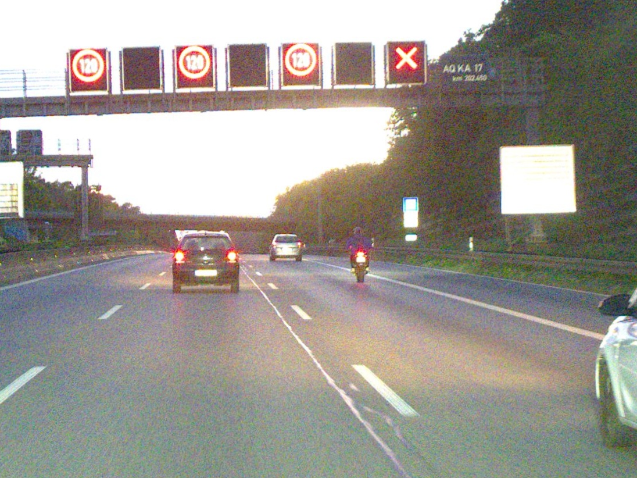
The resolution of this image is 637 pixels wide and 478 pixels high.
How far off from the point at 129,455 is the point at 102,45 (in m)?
58.5

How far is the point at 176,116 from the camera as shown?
234ft

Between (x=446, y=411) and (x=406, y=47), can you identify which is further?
(x=406, y=47)

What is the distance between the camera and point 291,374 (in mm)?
20508

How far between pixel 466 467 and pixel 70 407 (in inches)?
198

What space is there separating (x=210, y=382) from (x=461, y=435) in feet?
16.7

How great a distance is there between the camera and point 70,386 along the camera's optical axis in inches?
753

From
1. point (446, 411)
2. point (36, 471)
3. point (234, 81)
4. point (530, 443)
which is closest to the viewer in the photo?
point (36, 471)

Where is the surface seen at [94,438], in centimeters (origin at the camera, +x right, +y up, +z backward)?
(-163, -144, -1443)

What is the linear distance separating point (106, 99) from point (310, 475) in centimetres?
6007

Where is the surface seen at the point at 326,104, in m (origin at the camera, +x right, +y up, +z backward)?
(0.30, 4.80, -71.97)

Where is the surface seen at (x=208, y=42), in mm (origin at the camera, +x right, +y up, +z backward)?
(-3956, 7008, -71485)

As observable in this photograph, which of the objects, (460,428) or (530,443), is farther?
(460,428)

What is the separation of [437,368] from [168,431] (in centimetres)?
740

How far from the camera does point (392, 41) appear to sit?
71.3m

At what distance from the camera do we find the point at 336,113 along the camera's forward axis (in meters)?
71.6

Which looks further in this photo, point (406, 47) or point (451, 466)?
point (406, 47)

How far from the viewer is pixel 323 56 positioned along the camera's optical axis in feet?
235

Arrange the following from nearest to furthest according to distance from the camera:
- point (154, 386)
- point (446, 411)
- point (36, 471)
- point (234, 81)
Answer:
point (36, 471)
point (446, 411)
point (154, 386)
point (234, 81)

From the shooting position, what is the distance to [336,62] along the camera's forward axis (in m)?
71.2

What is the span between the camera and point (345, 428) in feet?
50.3

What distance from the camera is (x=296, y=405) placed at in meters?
17.2

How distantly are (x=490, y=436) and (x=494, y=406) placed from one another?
8.50ft
